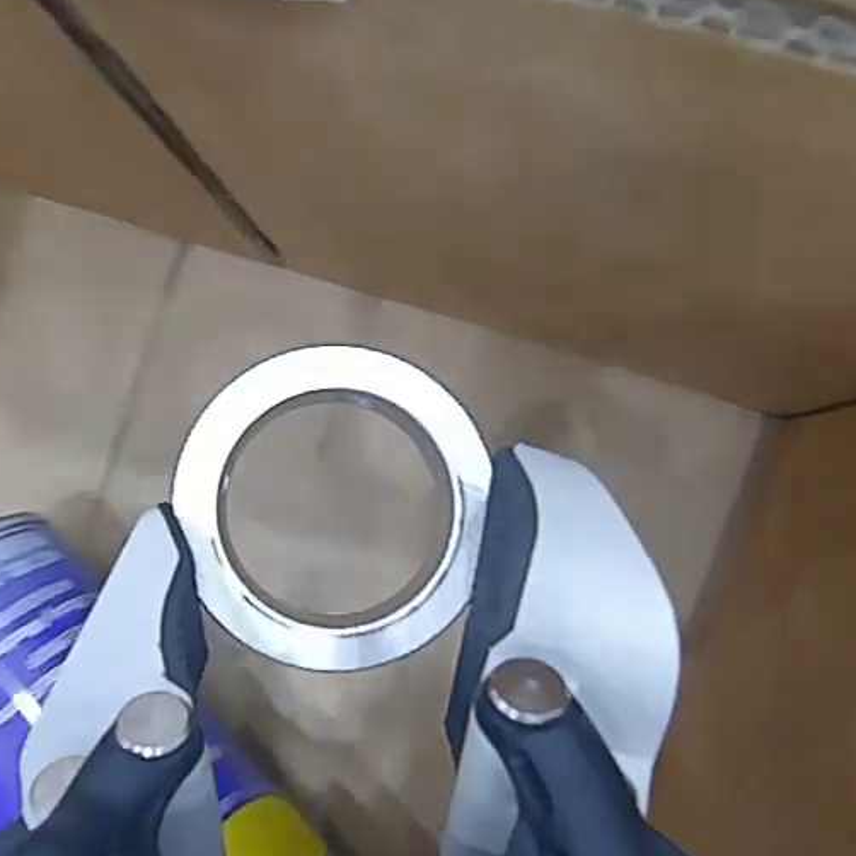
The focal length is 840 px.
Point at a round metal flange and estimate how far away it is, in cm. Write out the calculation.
Location: (318, 372)
Edge pixels: (296, 665), (357, 347)
Size in pixels = √((357 − 296)² + (665 − 347)²) = 324 px
Real size ≈ 5.1 cm
Distance from the camera = focal length × real size ÷ size in pixels = 840 × 5.1 ÷ 324 = 13.2 cm
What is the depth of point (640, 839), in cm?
7.6
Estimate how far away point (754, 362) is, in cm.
18.1
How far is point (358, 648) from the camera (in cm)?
12.8
